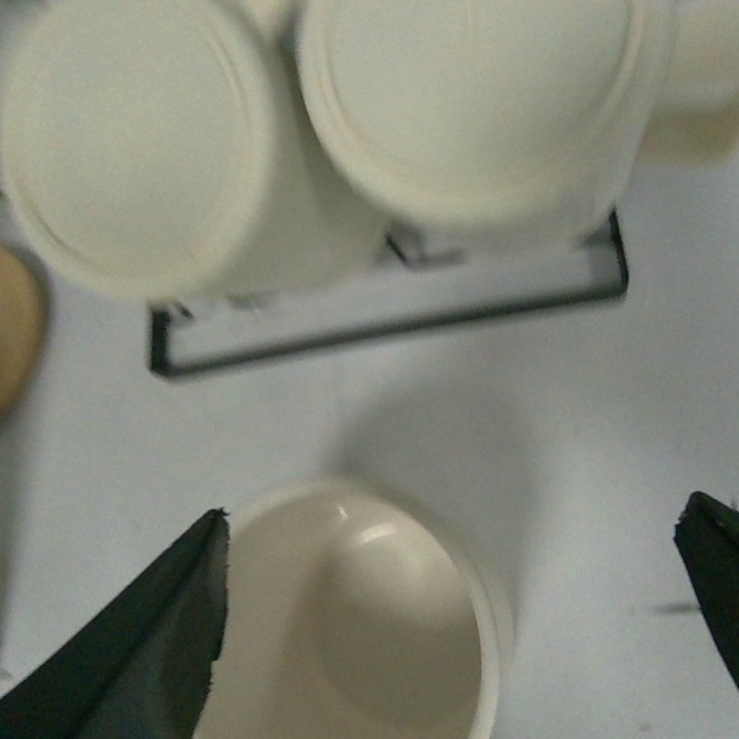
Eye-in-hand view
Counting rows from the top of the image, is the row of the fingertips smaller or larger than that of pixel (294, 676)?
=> smaller
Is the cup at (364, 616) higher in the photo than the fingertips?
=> no
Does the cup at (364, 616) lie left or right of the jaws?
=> left
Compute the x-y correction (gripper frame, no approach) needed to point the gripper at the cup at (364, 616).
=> 0.5 in left, 5.4 in down
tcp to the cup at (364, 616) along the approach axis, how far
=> around 3.5 in
